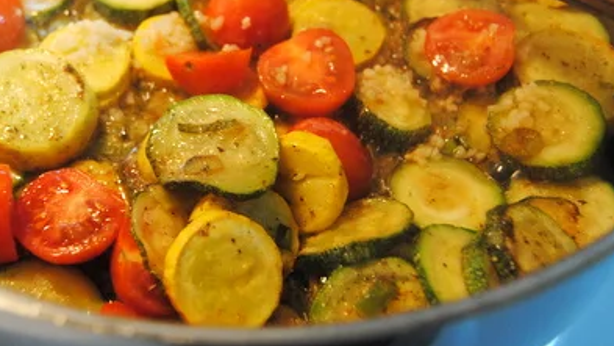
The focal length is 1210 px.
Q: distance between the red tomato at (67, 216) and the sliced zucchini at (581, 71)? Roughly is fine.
19 cm.
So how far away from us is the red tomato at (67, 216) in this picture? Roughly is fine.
39 cm.
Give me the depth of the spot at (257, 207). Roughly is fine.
38 cm.
